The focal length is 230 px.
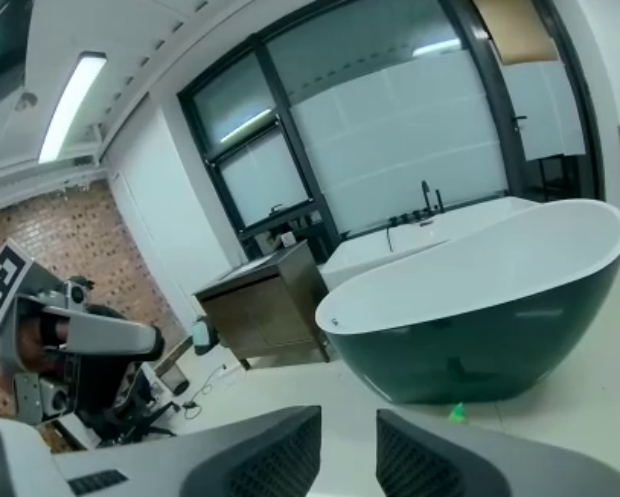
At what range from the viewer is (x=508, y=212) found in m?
1.23

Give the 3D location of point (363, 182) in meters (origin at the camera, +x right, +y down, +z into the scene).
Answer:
(0.415, -0.545, 1.839)

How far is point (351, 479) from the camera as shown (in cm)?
56.5

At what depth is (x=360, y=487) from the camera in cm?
52.2

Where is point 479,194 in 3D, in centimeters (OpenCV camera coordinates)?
(130.3, -49.2, 154.4)

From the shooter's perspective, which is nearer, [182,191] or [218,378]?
[218,378]

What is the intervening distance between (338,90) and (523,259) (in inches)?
68.04

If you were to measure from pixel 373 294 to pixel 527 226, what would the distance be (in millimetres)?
818

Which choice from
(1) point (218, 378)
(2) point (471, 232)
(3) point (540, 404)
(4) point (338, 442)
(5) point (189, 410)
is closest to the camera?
(3) point (540, 404)

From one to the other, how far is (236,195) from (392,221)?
1465mm

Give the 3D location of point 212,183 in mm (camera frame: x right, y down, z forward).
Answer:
(-946, -643, 2244)

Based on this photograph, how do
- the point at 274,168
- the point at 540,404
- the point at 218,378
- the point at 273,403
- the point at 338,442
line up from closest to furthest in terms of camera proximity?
the point at 540,404 → the point at 338,442 → the point at 273,403 → the point at 218,378 → the point at 274,168

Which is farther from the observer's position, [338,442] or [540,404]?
[338,442]

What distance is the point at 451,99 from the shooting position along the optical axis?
1.43m

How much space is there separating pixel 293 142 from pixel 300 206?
1.719 ft

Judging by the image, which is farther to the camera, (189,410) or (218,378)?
(218,378)

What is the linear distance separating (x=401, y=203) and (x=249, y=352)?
1.64 m

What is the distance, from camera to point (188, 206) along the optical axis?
208.3cm

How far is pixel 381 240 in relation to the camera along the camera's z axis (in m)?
1.68

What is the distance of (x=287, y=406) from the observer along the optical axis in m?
1.09

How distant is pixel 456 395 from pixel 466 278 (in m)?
0.57

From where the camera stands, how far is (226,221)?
7.413 feet

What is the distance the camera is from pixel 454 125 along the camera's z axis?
58.19 inches
